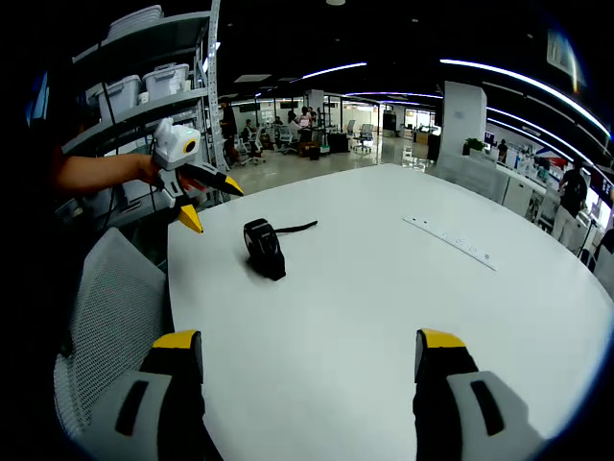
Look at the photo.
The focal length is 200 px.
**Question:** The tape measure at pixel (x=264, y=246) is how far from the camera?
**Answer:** The depth is 32.7 cm.

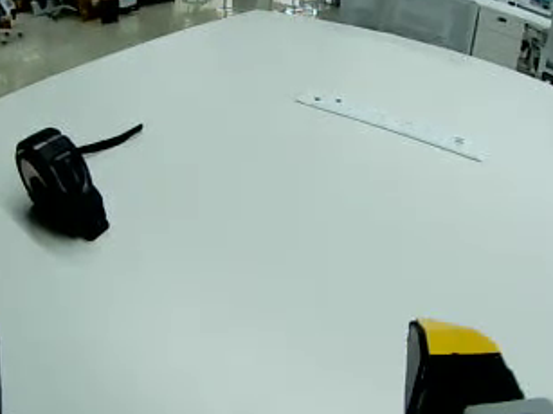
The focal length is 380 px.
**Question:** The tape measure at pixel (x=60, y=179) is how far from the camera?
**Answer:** The depth is 28.2 cm.

